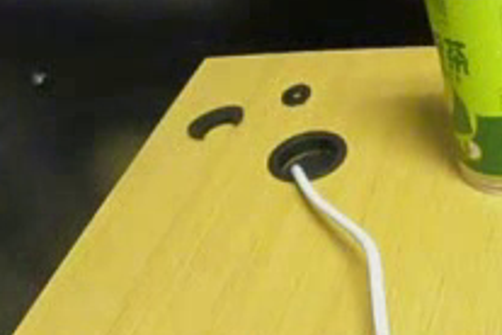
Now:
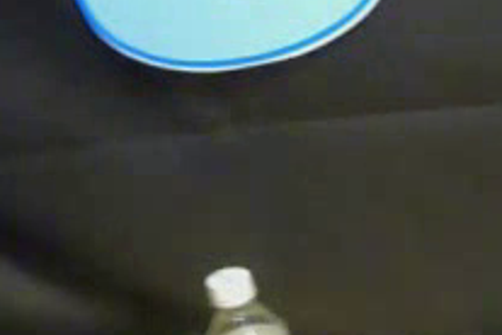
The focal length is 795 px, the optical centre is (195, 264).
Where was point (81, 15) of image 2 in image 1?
out of view
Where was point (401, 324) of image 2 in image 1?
out of view
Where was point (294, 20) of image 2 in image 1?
out of view
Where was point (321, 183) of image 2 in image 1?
out of view
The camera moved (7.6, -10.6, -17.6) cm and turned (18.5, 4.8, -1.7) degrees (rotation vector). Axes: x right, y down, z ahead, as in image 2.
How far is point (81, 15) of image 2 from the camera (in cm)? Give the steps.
Same point in image 1: out of view, so can't triangulate
Depth ≈ 69.1 cm
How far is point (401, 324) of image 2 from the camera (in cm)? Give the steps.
Same point in image 1: out of view, so can't triangulate
Depth ≈ 75.6 cm
